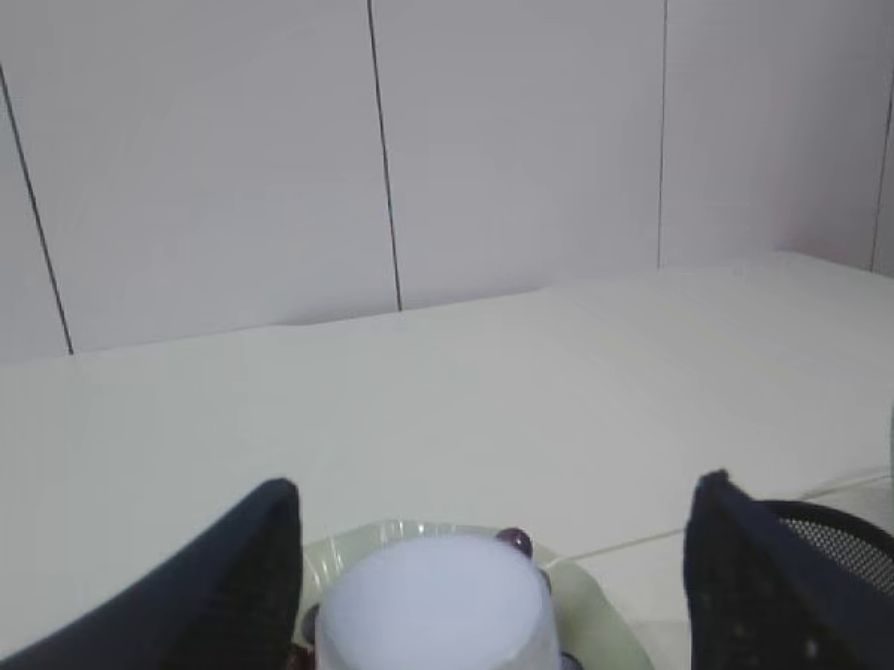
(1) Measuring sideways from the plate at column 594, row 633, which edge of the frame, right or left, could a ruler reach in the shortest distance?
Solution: right
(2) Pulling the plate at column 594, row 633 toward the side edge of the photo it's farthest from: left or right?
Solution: left
